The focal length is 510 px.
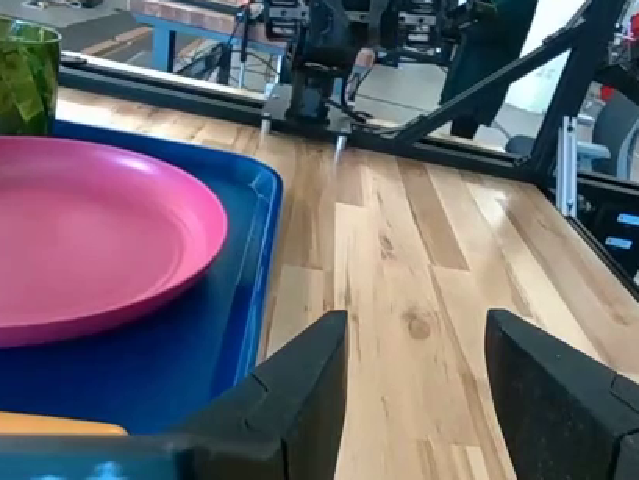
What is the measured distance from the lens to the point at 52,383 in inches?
11.14

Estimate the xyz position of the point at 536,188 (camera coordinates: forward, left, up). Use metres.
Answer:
(0.747, -0.335, 0.079)

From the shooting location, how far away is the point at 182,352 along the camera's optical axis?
31.8 centimetres

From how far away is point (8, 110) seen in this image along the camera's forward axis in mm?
455

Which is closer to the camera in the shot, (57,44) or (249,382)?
(249,382)

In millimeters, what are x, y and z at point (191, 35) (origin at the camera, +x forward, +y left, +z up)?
(1768, 424, 689)

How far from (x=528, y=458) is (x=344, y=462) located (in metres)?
0.206

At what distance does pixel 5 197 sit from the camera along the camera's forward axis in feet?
1.378

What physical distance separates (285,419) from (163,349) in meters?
0.275

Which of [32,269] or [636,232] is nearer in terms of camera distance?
[32,269]

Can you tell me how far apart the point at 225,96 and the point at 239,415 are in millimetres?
754

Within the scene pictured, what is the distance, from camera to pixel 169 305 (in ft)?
1.165

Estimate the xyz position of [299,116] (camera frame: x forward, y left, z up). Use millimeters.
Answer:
(732, 26, 176)

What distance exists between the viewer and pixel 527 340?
0.085 meters

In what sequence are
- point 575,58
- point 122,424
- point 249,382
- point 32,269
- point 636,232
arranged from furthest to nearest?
point 636,232, point 575,58, point 32,269, point 122,424, point 249,382

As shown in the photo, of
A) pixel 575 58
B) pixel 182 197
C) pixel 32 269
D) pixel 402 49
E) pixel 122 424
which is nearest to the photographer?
pixel 122 424

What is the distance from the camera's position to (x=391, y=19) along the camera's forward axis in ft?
1.683

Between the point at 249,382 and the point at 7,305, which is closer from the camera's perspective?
the point at 249,382

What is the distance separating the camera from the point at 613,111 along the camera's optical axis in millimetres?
2143

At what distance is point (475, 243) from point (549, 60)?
325 millimetres

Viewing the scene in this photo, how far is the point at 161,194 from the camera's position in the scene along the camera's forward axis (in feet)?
1.454

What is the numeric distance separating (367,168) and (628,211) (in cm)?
44.8

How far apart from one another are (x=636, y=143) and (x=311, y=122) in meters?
1.852
